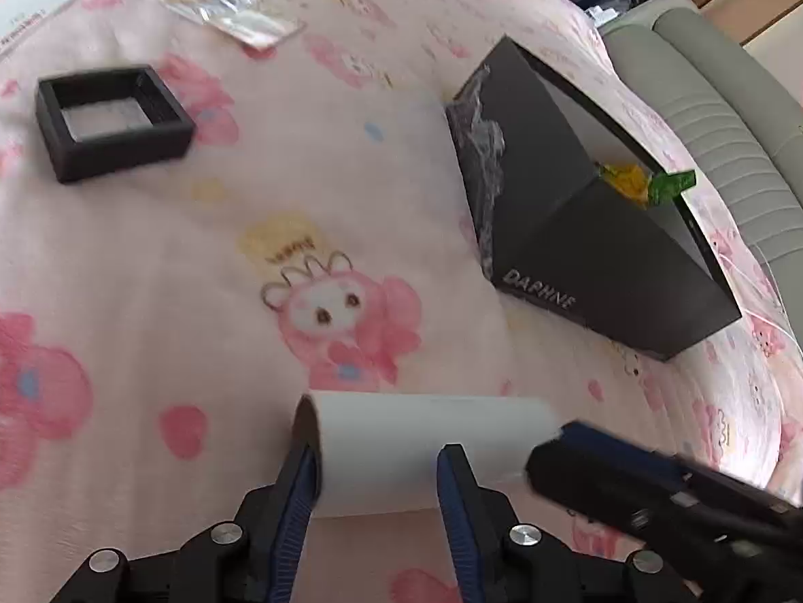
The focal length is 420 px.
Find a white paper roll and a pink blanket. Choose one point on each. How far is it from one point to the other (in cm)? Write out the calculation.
White paper roll: pixel (377, 444), depth ≈ 11.6 cm
Pink blanket: pixel (60, 373), depth ≈ 10.5 cm
Gap in the image plane ≈ 10.2 cm
Depth gap = 11.6 - 10.5 = 1.1 cm
Distance = sqrt(gap in the image plane^2 + depth gap^2) = sqrt(10.2^2 + 1.1^2) = 10.3 cm
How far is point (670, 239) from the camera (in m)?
0.232
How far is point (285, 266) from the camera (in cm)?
17.8
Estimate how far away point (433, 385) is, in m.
0.194
